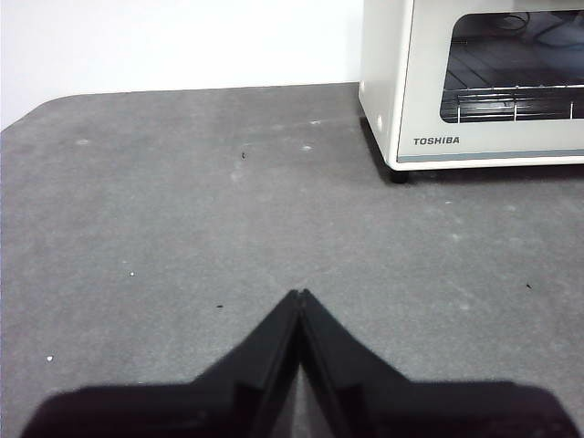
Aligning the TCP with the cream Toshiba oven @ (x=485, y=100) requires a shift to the right.
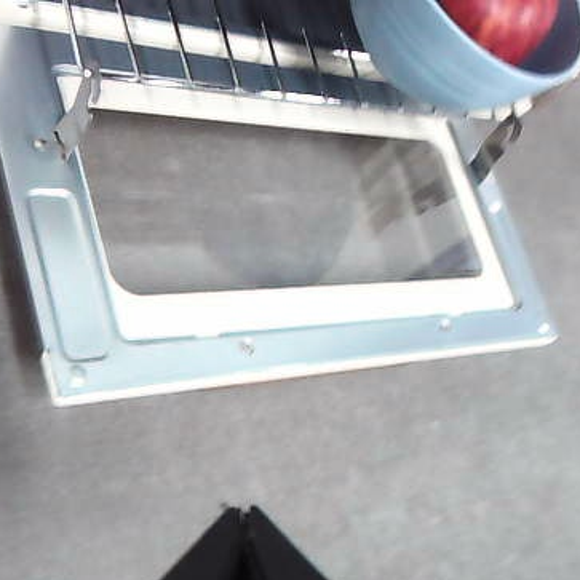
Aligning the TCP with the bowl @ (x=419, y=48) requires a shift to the right.
